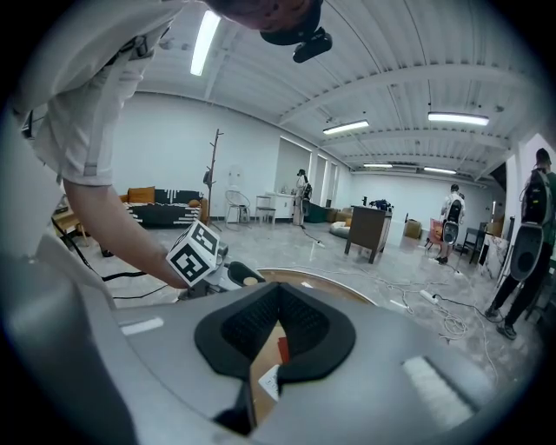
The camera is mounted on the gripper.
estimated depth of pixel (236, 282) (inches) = 9.0
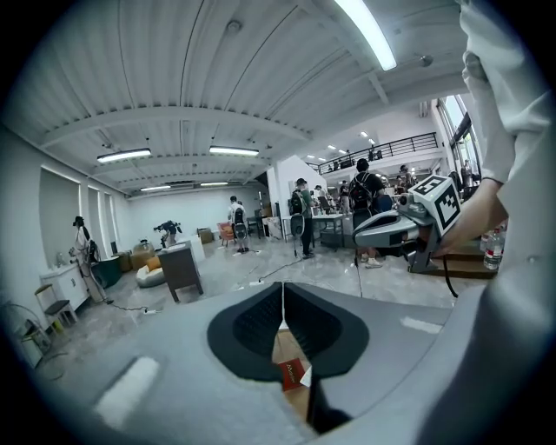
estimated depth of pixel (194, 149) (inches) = 111.0
